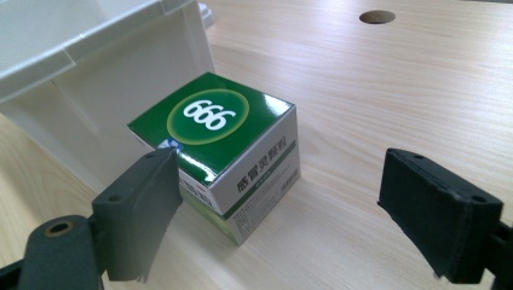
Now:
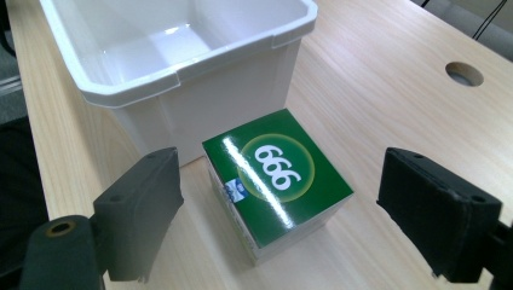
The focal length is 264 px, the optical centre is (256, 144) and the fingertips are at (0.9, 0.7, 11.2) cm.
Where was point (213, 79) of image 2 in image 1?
[116, 59]
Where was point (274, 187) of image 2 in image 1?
[209, 130]
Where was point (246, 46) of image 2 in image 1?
[135, 14]
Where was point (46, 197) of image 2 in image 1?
out of view
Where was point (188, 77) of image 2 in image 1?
[82, 56]
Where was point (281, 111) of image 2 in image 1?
[203, 75]
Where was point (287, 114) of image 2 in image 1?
[209, 74]
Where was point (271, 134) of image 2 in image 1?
[196, 93]
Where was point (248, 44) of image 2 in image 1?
[136, 11]
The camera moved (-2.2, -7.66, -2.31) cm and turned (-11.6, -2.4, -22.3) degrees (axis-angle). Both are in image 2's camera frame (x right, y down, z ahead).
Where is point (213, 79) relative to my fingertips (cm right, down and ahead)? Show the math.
Match in image 1: (116, 59)
Lens distortion: small
Without the rotation = (116, 59) rotated by (11.6, 2.4, 22.3) degrees = (172, -53)
Disparity in y = -53 − 79 = -132 px
Pixels from centre = -53 − 144 = -197 px
Depth = (focal length × move down − pixels from centre × move ahead) / disparity = (264 × (-7.66) − (-197) × (-2.31)) / (-132) = (-2022.24 − 455.07) / (-132) = -2477.31 / (-132) = 18.8 cm
Right of the camera = (x − centre x) × depth / focal length = (213 − 256) × 18.8 / 264 = -3.1 cm
Down from the camera = (y − centre y) × depth / focal length = (79 − 144) × 18.8 / 264 = -4.6 cm
Offset = (right, down, depth) − fingertips = (-3.1, -4.6, 18.8) − (0.9, 0.7, 11.2) = (-4.0, -5.3, 7.6) cm
Would the fingertips close on that exact spot? no
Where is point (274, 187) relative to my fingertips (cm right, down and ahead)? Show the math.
Match in image 1: (209, 130)
Lens distortion: small
Without the rotation = (209, 130) rotated by (11.6, 2.4, 22.3) degrees = (238, 61)
Disparity in y = 61 − 187 = -126 px
Pixels from centre = 61 − 144 = -83 px
Depth = (focal length × move down − pixels from centre × move ahead) / disparity = (264 × (-7.66) − (-83) × (-2.31)) / (-126) = (-2022.24 − 191.73) / (-126) = -2213.97 / (-126) = 17.6 cm
Right of the camera = (x − centre x) × depth / focal length = (274 − 256) × 17.6 / 264 = 1.2 cm
Down from the camera = (y − centre y) × depth / focal length = (187 − 144) × 17.6 / 264 = 2.9 cm
Offset = (right, down, depth) − fingertips = (1.2, 2.9, 17.6) − (0.9, 0.7, 11.2) = (0.3, 2.2, 6.4) cm
Would the fingertips close on that exact spot? no
